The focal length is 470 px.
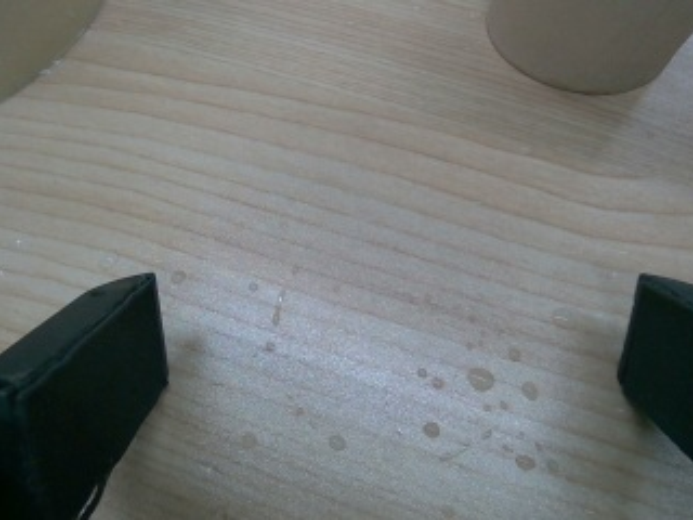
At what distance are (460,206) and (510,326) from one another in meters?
0.03

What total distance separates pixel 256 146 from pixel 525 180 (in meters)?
0.07

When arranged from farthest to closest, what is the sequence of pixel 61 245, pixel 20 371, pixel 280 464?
pixel 61 245, pixel 280 464, pixel 20 371

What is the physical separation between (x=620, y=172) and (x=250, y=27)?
4.50 inches

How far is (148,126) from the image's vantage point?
128 millimetres

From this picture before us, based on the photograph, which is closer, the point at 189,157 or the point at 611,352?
the point at 611,352

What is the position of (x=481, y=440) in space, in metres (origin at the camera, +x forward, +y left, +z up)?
(0.092, -0.027, -0.036)

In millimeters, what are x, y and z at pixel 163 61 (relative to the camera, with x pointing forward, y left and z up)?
(139, 54, 59)

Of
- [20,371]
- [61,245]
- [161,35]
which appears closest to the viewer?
[20,371]

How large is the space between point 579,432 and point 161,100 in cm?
13.2

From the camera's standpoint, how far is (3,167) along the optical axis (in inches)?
4.82

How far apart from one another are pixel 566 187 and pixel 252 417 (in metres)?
0.09

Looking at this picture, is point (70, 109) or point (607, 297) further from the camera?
point (70, 109)

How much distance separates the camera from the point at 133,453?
92 millimetres

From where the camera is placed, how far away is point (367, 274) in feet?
0.35

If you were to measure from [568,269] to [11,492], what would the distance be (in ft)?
0.35

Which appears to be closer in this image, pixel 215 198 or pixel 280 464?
pixel 280 464

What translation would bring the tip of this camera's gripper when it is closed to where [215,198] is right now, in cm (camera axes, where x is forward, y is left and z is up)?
(0.5, 4.2, 2.2)

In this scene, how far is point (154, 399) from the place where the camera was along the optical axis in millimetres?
88

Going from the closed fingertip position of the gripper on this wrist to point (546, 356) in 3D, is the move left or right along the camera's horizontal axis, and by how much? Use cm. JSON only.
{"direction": "right", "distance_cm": 3.3}

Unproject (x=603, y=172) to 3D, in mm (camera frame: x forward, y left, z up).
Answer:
(120, -66, 23)

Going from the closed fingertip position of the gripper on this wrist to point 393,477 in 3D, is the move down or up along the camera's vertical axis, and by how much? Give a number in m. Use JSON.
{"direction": "down", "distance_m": 0.035}

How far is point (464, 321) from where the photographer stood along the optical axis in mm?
103

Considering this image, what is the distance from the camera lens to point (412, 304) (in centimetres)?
10.5

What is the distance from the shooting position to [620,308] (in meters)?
0.10

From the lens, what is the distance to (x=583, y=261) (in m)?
0.11

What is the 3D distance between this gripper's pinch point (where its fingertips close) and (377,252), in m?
0.009
